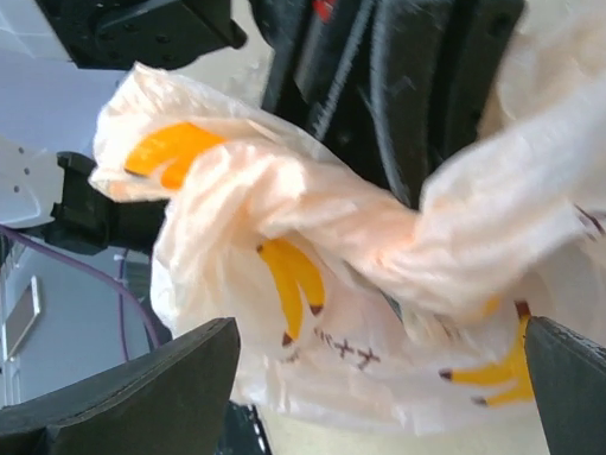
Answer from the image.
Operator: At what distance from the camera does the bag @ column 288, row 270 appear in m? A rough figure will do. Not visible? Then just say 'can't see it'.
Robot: 0.19
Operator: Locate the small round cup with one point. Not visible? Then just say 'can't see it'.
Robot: can't see it
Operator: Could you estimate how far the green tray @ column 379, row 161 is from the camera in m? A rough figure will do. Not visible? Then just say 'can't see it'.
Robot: can't see it
